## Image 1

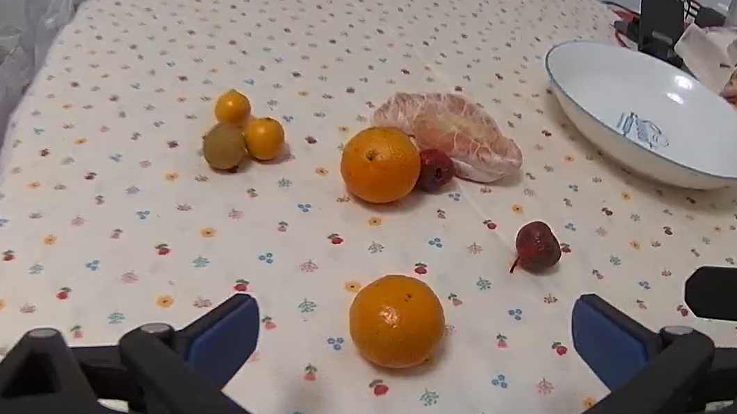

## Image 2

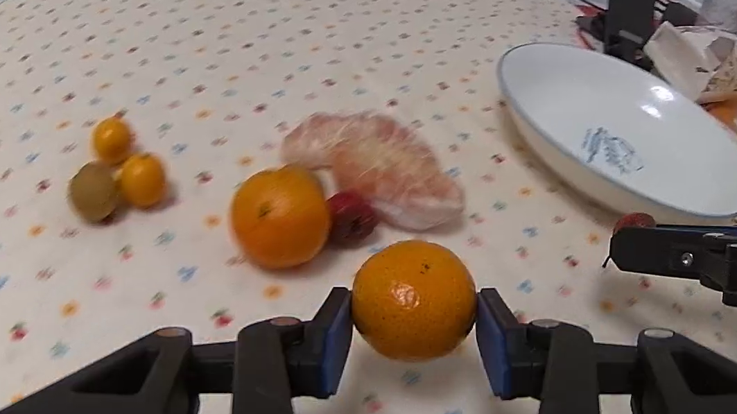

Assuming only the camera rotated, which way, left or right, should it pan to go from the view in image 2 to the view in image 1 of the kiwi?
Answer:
left
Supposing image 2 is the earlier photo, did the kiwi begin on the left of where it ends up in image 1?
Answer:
yes
